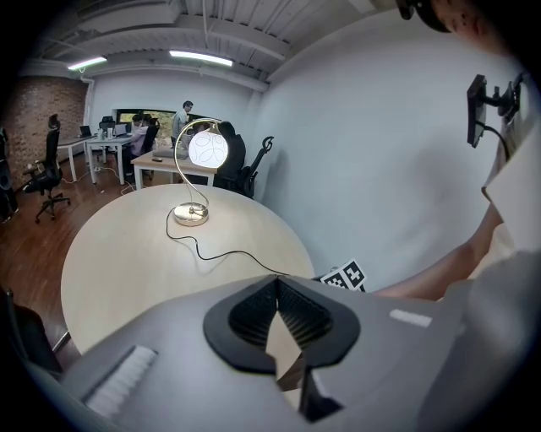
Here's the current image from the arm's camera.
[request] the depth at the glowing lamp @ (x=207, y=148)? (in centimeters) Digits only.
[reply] 34.2
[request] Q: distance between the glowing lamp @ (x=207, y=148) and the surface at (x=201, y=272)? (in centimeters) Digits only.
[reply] 37.7
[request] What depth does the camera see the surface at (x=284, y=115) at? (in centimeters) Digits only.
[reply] 152.7
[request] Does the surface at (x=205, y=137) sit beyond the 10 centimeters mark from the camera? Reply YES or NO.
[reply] YES
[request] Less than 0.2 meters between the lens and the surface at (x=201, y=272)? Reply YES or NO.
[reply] NO
